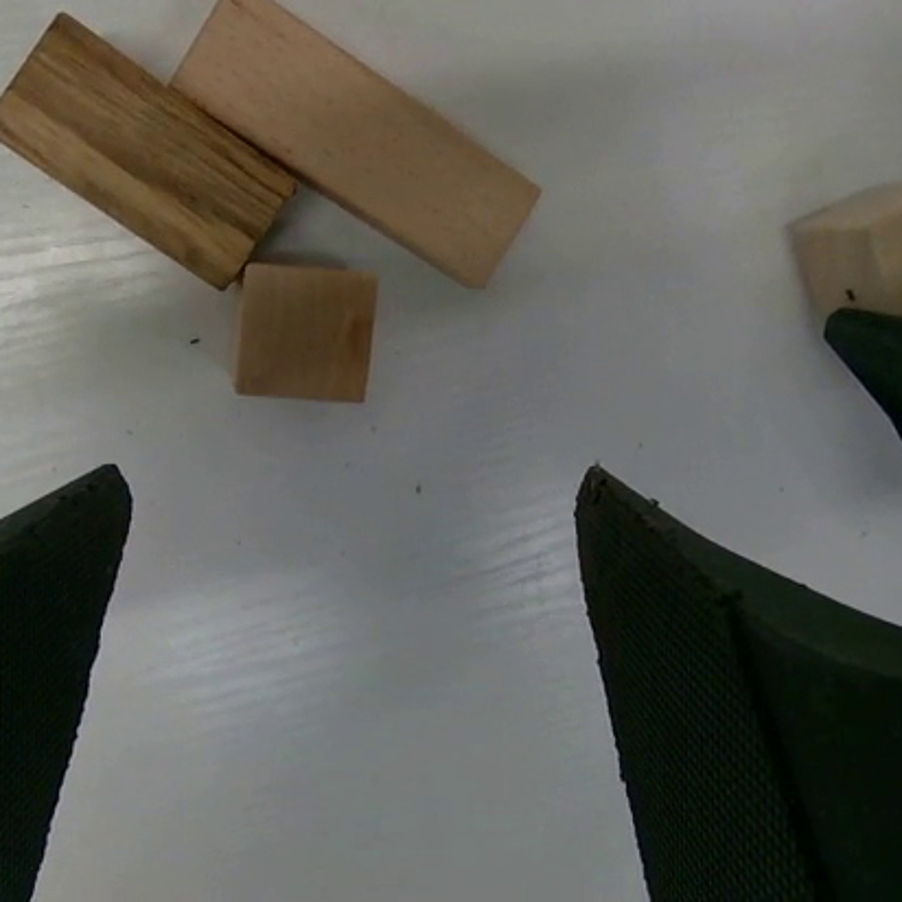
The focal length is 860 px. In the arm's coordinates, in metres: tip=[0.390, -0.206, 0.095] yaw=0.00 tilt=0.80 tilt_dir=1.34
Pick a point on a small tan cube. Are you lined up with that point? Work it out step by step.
Small tan cube: pixel (307, 331)
Where the gripper would land if lowered vertically: (288, 415)
Error right in the image ≈ 0.001 m
Error up in the image ≈ 0.023 m
Image right, in the arm's axes = (cos(yaw), sin(yaw)) = (cos(0.00), sin(0.00)) = (1.000, 0.000)
Image up, in the arm's axes = (-sin(yaw), cos(yaw)) = (0.000, 1.000)
Move = error right · image right + error up · image up = 0.001 · (1.000, 0.000) + 0.023 · (0.000, 1.000) = (0.001, 0.023) m
Goal = tip + move = (0.390, -0.206) + (0.001, 0.023) = (0.391, -0.183) m
Length of the move = √(0.001² + 0.023²) = 0.023 m
Lined up (within 0.02 m)? 0.023 ≥ 0.02, so no
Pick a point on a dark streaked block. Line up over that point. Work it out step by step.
Dark streaked block: pixel (141, 152)
Where the gripper would land if lowered vertically: (288, 415)
Error right in the image ≈ -0.035 m
Error up in the image ≈ 0.061 m
Image right, in the arm's axes = (cos(yaw), sin(yaw)) = (cos(0.00), sin(0.00)) = (1.000, 0.000)
Image up, in the arm's axes = (-sin(yaw), cos(yaw)) = (0.000, 1.000)
Move = error right · image right + error up · image up = -0.035 · (1.000, 0.000) + 0.061 · (0.000, 1.000) = (-0.035, 0.061) m
Goal = tip + move = (0.390, -0.206) + (-0.035, 0.061) = (0.355, -0.145) m
Length of the move = √((-0.035)² + 0.061²) = 0.070 m
Already lined up (within 0.02 m)? 0.070 ≥ 0.02, so no
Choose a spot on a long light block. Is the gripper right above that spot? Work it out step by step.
Long light block: pixel (355, 132)
Where the gripper would land if lowered vertically: (288, 415)
Error right in the image ≈ 0.014 m
Error up in the image ≈ 0.070 m
Image right, in the arm's axes = (cos(yaw), sin(yaw)) = (cos(0.00), sin(0.00)) = (1.000, 0.000)
Image up, in the arm's axes = (-sin(yaw), cos(yaw)) = (0.000, 1.000)
Move = error right · image right + error up · image up = 0.014 · (1.000, 0.000) + 0.070 · (0.000, 1.000) = (0.014, 0.070) m
Goal = tip + move = (0.390, -0.206) + (0.014, 0.070) = (0.404, -0.136) m
Length of the move = √(0.014² + 0.070²) = 0.071 m
Lined up (within 0.02 m)? 0.071 ≥ 0.02, so no
